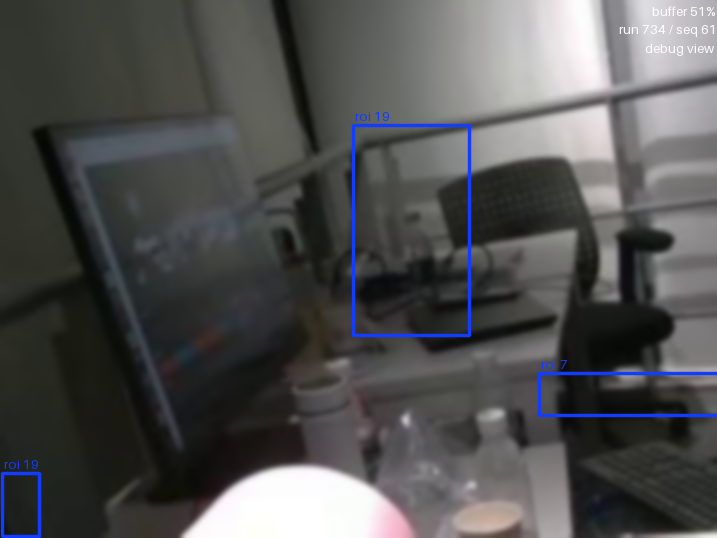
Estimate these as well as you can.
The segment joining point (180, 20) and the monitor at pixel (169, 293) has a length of 1.52 m.
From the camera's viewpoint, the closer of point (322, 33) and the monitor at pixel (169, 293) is the monitor at pixel (169, 293).
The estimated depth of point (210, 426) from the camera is 1.18 m.
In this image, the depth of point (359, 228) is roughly 3.37 m.
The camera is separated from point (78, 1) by 2.02 m.
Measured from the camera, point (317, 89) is 3.48 m away.
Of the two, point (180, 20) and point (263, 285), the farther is point (180, 20).
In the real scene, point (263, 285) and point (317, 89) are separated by 2.01 m, point to point.
